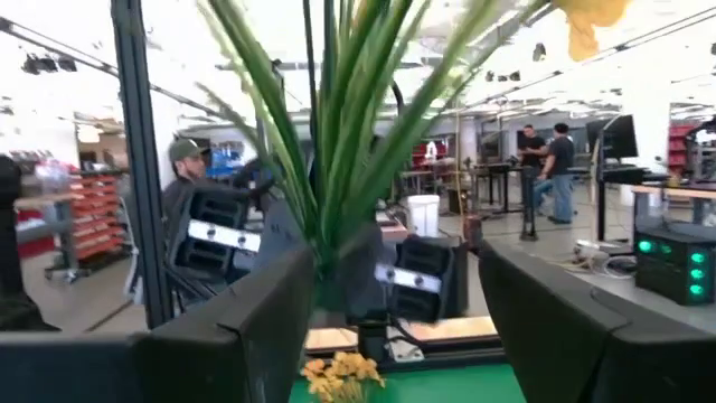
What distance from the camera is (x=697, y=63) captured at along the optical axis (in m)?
3.964

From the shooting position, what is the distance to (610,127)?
3.447 meters

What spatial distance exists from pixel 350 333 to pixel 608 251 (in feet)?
12.299

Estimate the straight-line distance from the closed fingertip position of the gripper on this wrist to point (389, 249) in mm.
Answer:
139

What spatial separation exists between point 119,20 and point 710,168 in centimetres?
398.5

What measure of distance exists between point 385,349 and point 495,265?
0.607 m

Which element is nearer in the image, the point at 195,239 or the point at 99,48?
the point at 195,239

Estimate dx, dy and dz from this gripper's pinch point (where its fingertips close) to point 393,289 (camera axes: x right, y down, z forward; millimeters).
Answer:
(14, 41, 131)

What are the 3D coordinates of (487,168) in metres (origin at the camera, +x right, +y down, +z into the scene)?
(1.841, -0.426, 5.105)

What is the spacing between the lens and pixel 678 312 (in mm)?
2539

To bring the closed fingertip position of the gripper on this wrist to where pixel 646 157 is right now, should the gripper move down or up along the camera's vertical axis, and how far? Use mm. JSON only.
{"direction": "up", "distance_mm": 396}

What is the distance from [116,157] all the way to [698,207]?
623.6 cm

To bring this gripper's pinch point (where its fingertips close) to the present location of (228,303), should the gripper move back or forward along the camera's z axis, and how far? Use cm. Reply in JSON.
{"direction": "back", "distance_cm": 4.2}

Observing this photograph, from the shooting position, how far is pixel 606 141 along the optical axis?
3.468 meters

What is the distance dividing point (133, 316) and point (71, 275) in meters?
1.282

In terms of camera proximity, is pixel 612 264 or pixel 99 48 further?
pixel 99 48

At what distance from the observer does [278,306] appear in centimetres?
7.8

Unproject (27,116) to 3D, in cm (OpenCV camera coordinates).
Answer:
(-361.8, -89.7, 395.6)

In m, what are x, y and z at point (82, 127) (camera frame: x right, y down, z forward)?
(-3.301, -0.861, 4.327)

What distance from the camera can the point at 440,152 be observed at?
17.250 feet

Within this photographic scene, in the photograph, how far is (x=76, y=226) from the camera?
12.780 ft

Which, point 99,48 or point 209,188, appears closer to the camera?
point 209,188

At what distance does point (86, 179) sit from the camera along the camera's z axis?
408.0 cm

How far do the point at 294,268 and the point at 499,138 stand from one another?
5331 millimetres

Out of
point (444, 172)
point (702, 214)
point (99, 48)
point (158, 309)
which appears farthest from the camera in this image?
point (444, 172)

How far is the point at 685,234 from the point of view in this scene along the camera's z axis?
2.789 meters

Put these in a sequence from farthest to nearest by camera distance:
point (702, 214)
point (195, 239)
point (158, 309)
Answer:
point (702, 214)
point (158, 309)
point (195, 239)
